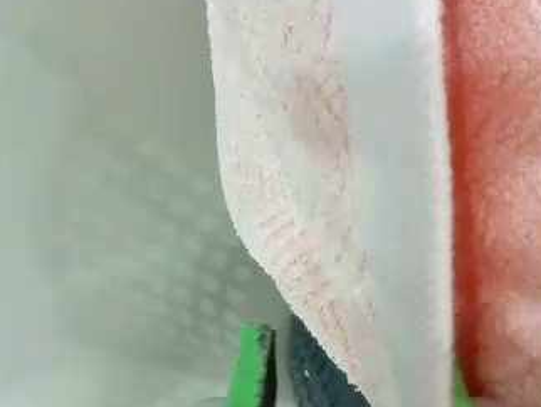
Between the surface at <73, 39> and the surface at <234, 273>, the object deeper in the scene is the surface at <234, 273>.
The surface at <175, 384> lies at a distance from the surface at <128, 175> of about 18.7 centimeters.
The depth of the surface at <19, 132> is 41.7 centimeters.
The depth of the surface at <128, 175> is 44.6 centimeters.
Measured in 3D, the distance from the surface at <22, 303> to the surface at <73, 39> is 20.7 centimeters.
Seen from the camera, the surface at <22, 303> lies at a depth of 45.3 centimeters.
